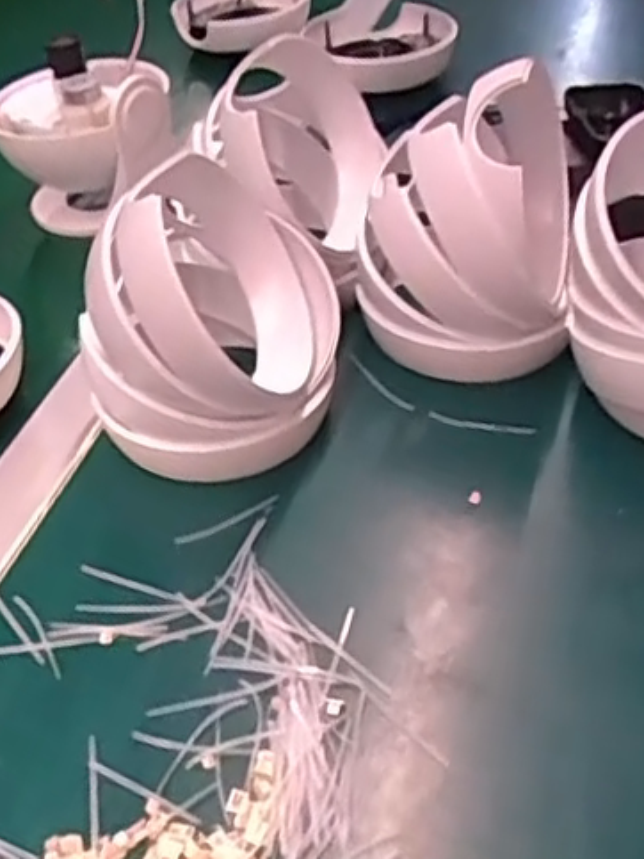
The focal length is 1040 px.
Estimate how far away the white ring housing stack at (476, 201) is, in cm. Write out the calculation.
Endpoints: (510, 60), (502, 382)
Physical span ~ 15.8 cm
Span in the image = sqrt((510 - 502)**2 + (382 - 60)**2) = 322 px
Depth = focal length * physical span / span in the image = 1040 * 15.8 / 322 = 51.0 cm
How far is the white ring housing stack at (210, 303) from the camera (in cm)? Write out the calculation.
Endpoints: (198, 152), (198, 483)
Physical span ~ 15.1 cm
Span in the image = 483 - 152 = 331 px
Depth = focal length * physical span / span in the image = 1040 * 15.1 / 331 = 47.4 cm
